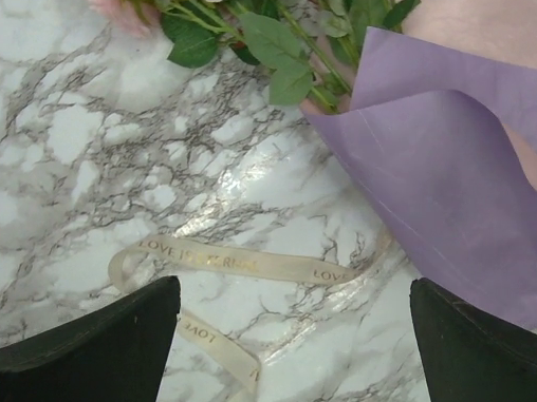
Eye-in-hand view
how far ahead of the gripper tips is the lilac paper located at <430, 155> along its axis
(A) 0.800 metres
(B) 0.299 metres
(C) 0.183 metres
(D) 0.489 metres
C

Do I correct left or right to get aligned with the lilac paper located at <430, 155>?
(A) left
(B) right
B

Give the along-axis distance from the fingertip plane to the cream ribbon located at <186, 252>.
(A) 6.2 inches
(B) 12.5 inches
A

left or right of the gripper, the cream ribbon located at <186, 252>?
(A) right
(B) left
B

